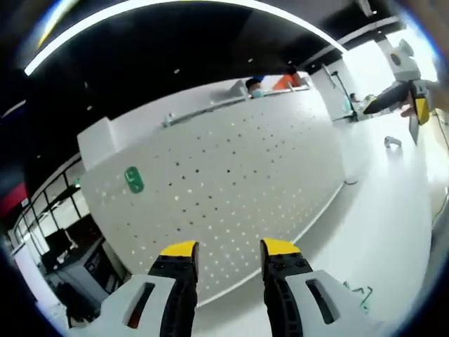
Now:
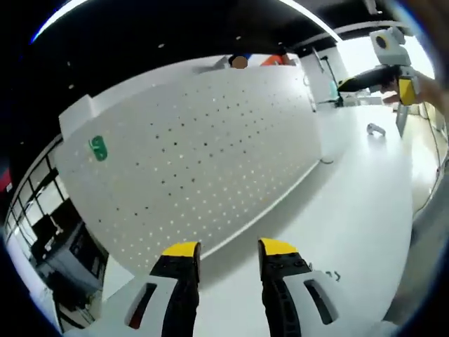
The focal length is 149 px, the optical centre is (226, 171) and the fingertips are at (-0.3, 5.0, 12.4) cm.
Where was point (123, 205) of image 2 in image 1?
[142, 232]
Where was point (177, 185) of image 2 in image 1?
[199, 214]
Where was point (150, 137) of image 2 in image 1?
[170, 165]
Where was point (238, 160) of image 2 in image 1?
[262, 186]
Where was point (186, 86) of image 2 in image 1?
[208, 115]
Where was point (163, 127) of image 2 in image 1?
[184, 155]
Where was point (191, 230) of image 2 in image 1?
[213, 259]
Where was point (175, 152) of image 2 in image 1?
[197, 180]
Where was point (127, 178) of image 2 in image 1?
[148, 207]
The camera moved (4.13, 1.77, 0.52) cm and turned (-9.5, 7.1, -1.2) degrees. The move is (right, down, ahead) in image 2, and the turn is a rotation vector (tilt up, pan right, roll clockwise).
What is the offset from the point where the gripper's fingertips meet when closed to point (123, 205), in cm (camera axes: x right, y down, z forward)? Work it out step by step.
In image 1: (142, 232)
Lens distortion: too large to triangulate
Depth ≈ 21.5 cm
Right of the camera ≈ -18.3 cm
Down from the camera ≈ 6.0 cm
Offset = (right, down, depth) - fingertips = (-18.3, 6.0, 21.5) - (-0.3, 5.0, 12.4) = (-18.0, 1.0, 9.1) cm
Between the fingers? no
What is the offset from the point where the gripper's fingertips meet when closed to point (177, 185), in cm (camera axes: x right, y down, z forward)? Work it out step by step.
In image 1: (199, 214)
Lens distortion: small
Without the rotation = (199, 214) rotated by (9.5, -7.1, 1.2) degrees = (180, 188)
Disparity in x = 180 - 177 = 3 px, too small to triangulate
Depth ≈ 26.1 cm
Right of the camera ≈ -8.9 cm
Down from the camera ≈ 2.6 cm
Offset = (right, down, depth) - fingertips = (-8.9, 2.6, 26.1) - (-0.3, 5.0, 12.4) = (-8.6, -2.4, 13.7) cm
Between the fingers? no
